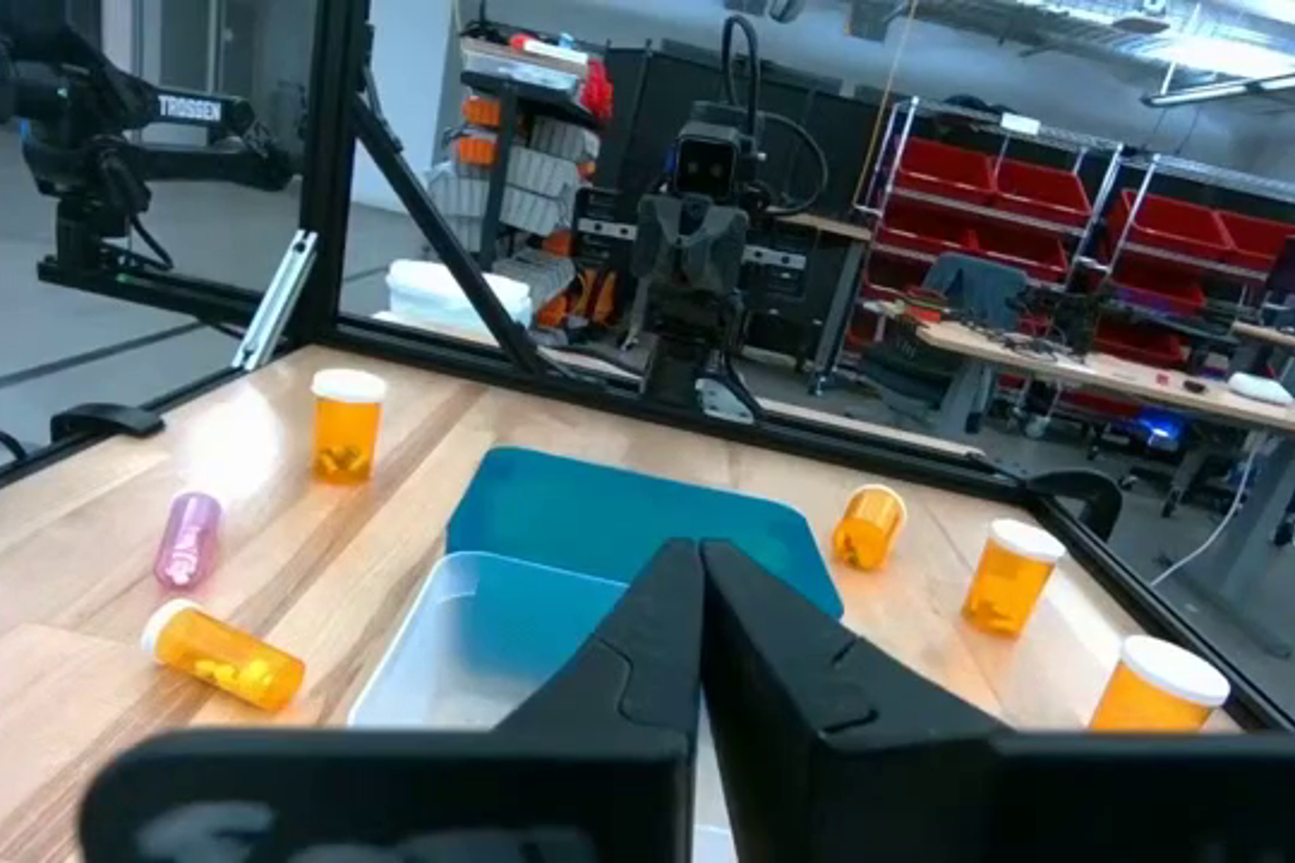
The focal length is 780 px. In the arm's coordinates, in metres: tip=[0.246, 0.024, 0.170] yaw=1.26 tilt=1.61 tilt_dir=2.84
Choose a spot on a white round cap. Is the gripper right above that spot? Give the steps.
White round cap: pixel (1159, 660)
Where the gripper would land: below the image
Offset right in the image ≈ 0.282 m
Offset up in the image ≈ 0.224 m
Image right, in the arm's axes = (cos(yaw), sin(yaw)) = (cos(1.26), sin(1.26)) = (0.306, 0.952)
Image up, in the arm's axes = (-sin(yaw), cos(yaw)) = (-0.952, 0.306)
Move = offset right × image right + offset up × image up = 0.282 × (0.306, 0.952) + 0.224 × (-0.952, 0.306) = (-0.127, 0.337) m
Target = tip + move = (0.246, 0.024) + (-0.127, 0.337) = (0.119, 0.361) m
Distance to move = √((-0.127)² + 0.337²) = 0.360 m
Lined up (within 0.02 m)? 0.360 ≥ 0.02, so no
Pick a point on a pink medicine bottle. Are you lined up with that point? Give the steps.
Pink medicine bottle: pixel (185, 559)
Where the gripper would land: below the image
Offset right in the image ≈ -0.193 m
Offset up in the image ≈ 0.242 m
Image right, in the arm's axes = (cos(yaw), sin(yaw)) = (cos(1.26), sin(1.26)) = (0.306, 0.952)
Image up, in the arm's axes = (-sin(yaw), cos(yaw)) = (-0.952, 0.306)
Move = offset right × image right + offset up × image up = -0.193 × (0.306, 0.952) + 0.242 × (-0.952, 0.306) = (-0.289, -0.110) m
Target = tip + move = (0.246, 0.024) + (-0.289, -0.110) = (-0.043, -0.086) m
Distance to move = √((-0.289)² + (-0.110)²) = 0.309 m
Lined up (within 0.02 m)? 0.309 ≥ 0.02, so no
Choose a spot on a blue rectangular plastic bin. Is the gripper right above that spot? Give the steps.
Blue rectangular plastic bin: pixel (552, 511)
Where the gripper would land: below the image
Offset right in the image ≈ -0.021 m
Offset up in the image ≈ 0.320 m
Image right, in the arm's axes = (cos(yaw), sin(yaw)) = (cos(1.26), sin(1.26)) = (0.306, 0.952)
Image up, in the arm's axes = (-sin(yaw), cos(yaw)) = (-0.952, 0.306)
Move = offset right × image right + offset up × image up = -0.021 × (0.306, 0.952) + 0.320 × (-0.952, 0.306) = (-0.311, 0.078) m
Target = tip + move = (0.246, 0.024) + (-0.311, 0.078) = (-0.065, 0.102) m
Distance to move = √((-0.311)² + 0.078²) = 0.321 m
Lined up (within 0.02 m)? 0.321 ≥ 0.02, so no
